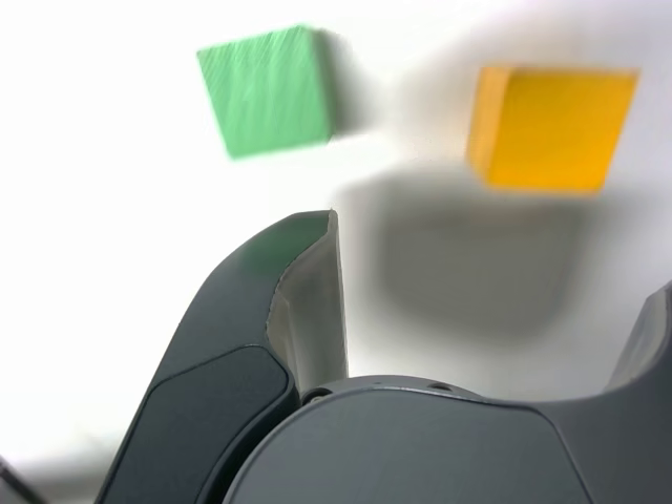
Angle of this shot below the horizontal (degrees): 63
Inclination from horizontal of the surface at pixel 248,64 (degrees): 4
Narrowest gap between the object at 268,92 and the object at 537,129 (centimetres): 5.5
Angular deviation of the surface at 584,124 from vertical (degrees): 89
